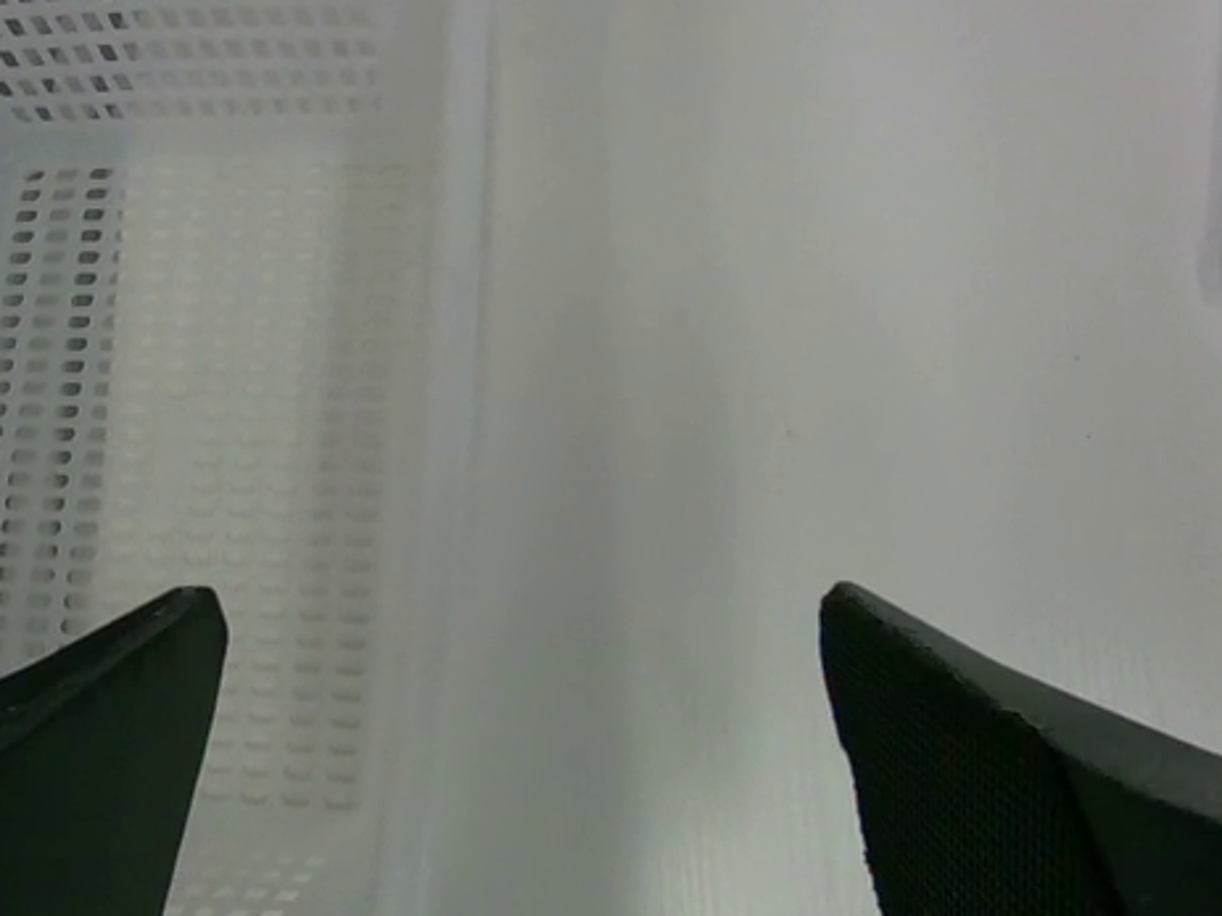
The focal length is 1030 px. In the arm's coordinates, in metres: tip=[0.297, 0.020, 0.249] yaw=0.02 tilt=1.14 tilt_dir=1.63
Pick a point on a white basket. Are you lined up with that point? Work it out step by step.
White basket: pixel (64, 312)
Going straight down, the gripper lands at: (574, 700)
Gap right in the image ≈ -0.206 m
Gap up in the image ≈ 0.156 m
Image right, in the arm's axes = (cos(yaw), sin(yaw)) = (cos(0.02), sin(0.02)) = (1.000, 0.020)
Image up, in the arm's axes = (-sin(yaw), cos(yaw)) = (-0.020, 1.000)
Move = gap right × image right + gap up × image up = -0.206 × (1.000, 0.020) + 0.156 × (-0.020, 1.000) = (-0.209, 0.152) m
Goal = tip + move = (0.297, 0.020) + (-0.209, 0.152) = (0.088, 0.172) m
Length of the move = √((-0.209)² + 0.152²) = 0.258 m
Lined up (within 0.02 m)? 0.258 ≥ 0.02, so no
